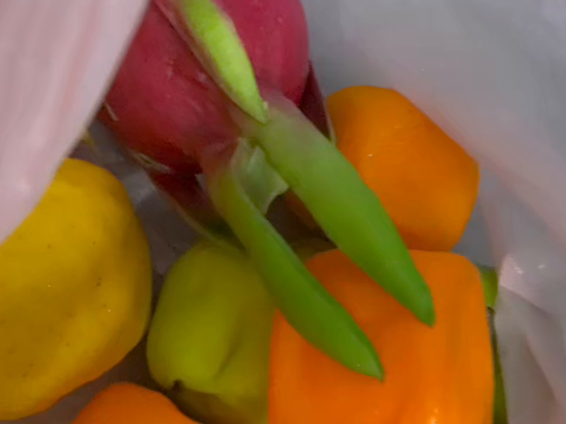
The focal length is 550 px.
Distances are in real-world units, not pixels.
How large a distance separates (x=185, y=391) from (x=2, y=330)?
56 mm

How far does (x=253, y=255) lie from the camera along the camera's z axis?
0.486 ft

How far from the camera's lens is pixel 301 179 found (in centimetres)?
14.6

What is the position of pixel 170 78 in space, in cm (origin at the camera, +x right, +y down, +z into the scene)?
(-3.2, -3.7, 16.4)

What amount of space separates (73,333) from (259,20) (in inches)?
3.99

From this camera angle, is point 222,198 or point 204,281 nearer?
point 222,198

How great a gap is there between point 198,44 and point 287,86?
3.2cm

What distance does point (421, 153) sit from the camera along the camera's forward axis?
192mm

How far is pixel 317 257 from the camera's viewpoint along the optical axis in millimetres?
154

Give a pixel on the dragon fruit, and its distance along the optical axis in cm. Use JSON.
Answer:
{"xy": [222, 33], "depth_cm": 15.3}

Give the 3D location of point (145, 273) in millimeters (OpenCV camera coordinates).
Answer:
(-45, 18, 188)

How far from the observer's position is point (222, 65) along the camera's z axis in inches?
6.02

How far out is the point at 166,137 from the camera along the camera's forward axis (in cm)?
17.3

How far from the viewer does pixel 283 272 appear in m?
0.142

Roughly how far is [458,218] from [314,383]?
8.9 centimetres

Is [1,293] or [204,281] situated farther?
[204,281]

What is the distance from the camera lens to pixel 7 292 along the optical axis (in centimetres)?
15.7
